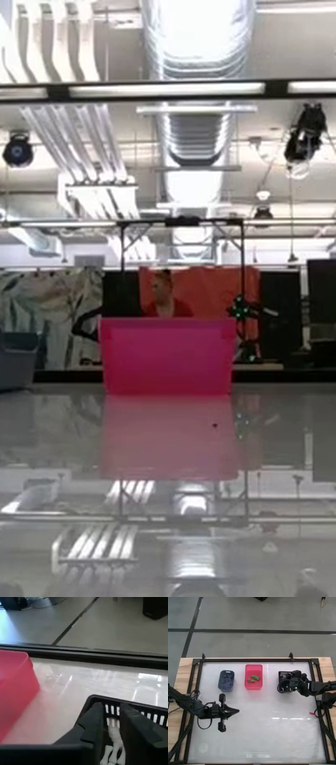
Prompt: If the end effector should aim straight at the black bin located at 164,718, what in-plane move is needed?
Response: 6cm to the right, 4cm down

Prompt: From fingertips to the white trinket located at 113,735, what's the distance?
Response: 10cm

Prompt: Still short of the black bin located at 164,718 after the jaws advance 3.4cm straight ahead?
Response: yes

